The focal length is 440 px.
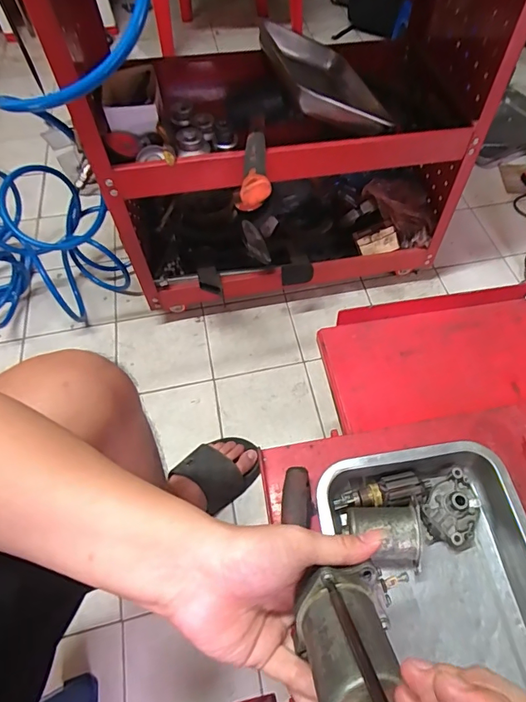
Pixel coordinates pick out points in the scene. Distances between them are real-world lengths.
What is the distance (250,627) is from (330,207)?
931 millimetres

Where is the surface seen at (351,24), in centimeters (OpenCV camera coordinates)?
(39.0, -140.7, 181.2)

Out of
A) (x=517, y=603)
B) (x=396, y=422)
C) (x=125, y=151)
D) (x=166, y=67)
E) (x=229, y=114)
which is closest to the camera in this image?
(x=517, y=603)

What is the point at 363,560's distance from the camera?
290mm

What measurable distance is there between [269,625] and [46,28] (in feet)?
2.794

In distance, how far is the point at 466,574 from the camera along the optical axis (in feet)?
1.453

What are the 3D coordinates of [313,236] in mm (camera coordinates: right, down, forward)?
(123, -268, 1003)

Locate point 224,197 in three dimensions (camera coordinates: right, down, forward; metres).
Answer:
(-0.084, -0.363, 1.034)

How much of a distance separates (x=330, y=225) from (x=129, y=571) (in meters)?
0.872

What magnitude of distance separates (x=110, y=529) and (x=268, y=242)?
0.804 m

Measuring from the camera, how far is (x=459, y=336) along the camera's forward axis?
613 millimetres

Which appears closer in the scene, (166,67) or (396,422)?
(396,422)

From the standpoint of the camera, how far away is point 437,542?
0.459 meters

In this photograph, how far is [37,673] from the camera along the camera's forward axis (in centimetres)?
41.7

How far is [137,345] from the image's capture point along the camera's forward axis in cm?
100.2

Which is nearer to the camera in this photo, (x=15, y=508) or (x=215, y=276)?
(x=15, y=508)

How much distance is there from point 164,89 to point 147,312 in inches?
19.49

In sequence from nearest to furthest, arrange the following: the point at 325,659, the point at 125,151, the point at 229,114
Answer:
1. the point at 325,659
2. the point at 125,151
3. the point at 229,114

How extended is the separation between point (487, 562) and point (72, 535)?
1.338ft

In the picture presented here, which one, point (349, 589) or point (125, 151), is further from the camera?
point (125, 151)

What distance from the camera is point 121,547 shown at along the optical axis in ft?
0.916

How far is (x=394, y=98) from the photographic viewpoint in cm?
91.2

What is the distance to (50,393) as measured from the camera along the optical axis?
365 mm
